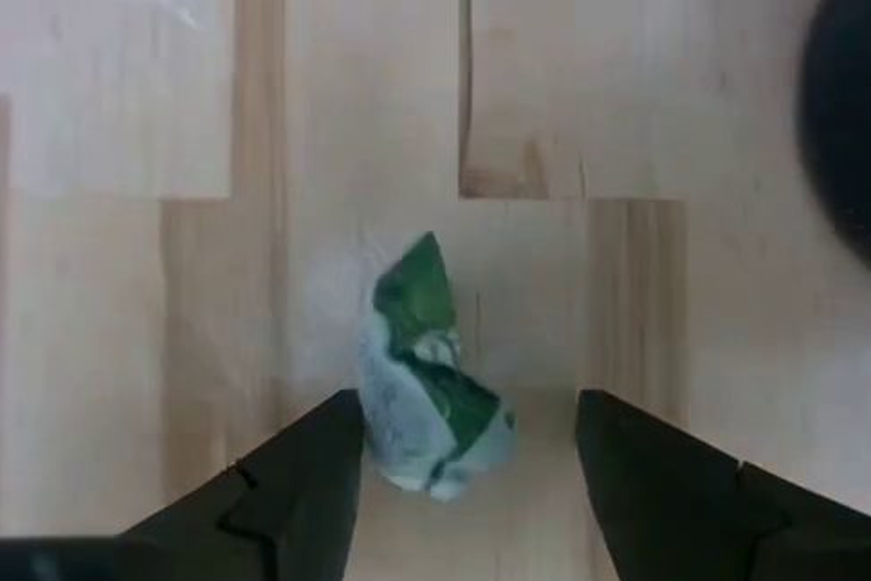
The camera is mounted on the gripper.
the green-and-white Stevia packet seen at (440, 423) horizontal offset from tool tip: Left: 8mm.
